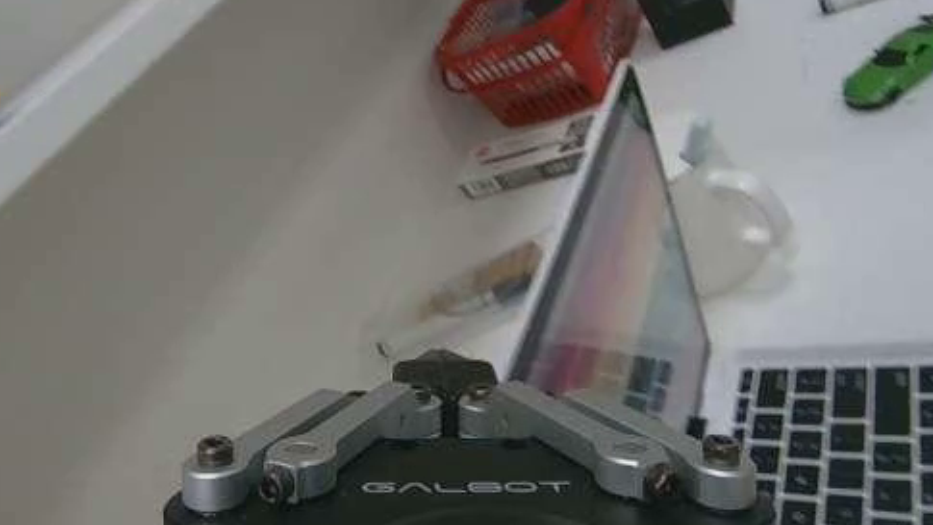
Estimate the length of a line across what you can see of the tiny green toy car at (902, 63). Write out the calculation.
True size ≈ 3.7 cm
Endpoints: (886, 42), (917, 84)
Size in the image = √((917 - 886)² + (84 - 42)²) = 52 px
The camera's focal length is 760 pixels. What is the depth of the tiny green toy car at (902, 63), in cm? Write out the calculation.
Depth = focal length · true size / size in the image = 760 · 3.7 / 52 = 54.1 cm
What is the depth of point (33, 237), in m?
0.490
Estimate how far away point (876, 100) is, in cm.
51.5
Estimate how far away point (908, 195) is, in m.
0.452
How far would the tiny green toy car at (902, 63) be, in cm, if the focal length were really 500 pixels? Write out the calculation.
Depth = focal length · true size / size in the image = 500 · 3.7 / 52 = 35.6 cm
